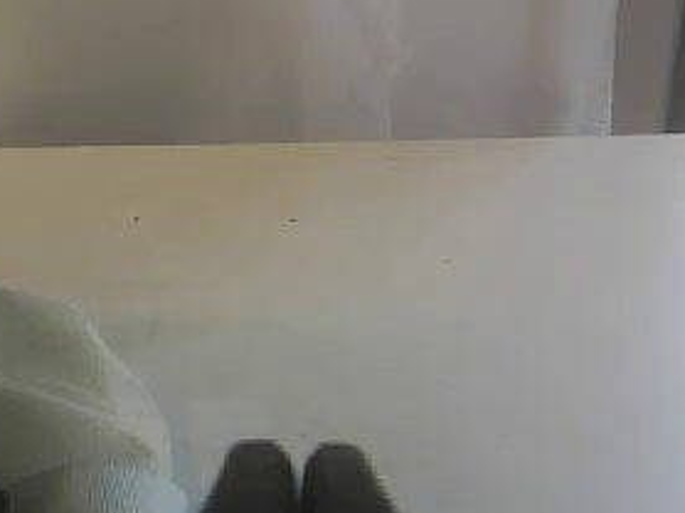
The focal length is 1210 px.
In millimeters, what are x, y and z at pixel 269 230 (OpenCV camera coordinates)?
(-39, -14, 648)

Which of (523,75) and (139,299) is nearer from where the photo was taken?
(139,299)

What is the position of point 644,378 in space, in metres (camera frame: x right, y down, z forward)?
(0.126, 0.051, 0.517)

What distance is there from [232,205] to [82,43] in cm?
17.1

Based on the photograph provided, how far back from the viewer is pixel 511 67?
809 millimetres

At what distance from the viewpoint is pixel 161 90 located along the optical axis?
30.69 inches

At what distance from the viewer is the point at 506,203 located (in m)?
0.682

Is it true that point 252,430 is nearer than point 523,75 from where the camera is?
Yes

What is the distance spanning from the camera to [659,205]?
67.9 centimetres

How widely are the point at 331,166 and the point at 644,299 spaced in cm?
22.6

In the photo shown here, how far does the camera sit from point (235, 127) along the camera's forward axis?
31.36 inches

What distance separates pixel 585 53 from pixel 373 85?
0.143m

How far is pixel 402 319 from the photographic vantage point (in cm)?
56.1

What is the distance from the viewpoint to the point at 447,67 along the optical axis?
0.802 metres

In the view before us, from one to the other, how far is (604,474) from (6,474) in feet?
0.706

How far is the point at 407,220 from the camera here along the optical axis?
66.0 centimetres

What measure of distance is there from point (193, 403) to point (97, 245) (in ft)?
0.535

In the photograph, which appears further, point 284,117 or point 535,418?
point 284,117

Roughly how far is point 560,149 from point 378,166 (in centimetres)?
11.8

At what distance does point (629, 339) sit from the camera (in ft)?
1.795

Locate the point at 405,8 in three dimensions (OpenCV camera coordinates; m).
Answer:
(0.040, -0.159, 0.781)
